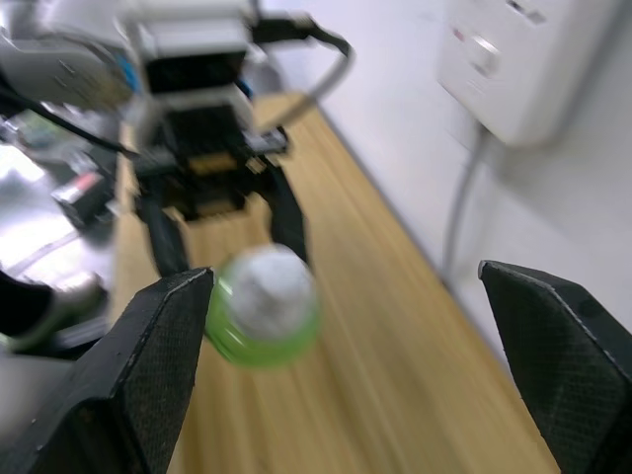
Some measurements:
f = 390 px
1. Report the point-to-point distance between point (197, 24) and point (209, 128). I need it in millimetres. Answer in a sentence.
The vector from point (197, 24) to point (209, 128) has a length of 52 millimeters.
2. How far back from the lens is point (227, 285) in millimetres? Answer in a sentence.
From the lens, point (227, 285) is about 146 millimeters away.
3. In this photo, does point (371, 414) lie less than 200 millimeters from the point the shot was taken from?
Nope.
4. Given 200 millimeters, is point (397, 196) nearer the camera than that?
Nope.
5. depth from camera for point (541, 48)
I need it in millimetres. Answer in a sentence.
The z-distance from the camera to point (541, 48) is 189 millimeters.
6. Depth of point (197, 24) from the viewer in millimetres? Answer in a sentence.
The estimated depth of point (197, 24) from the camera is 148 millimeters.
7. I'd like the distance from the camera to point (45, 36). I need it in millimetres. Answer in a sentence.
The estimated depth of point (45, 36) from the camera is 230 millimeters.
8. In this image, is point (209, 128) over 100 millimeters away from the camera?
Yep.
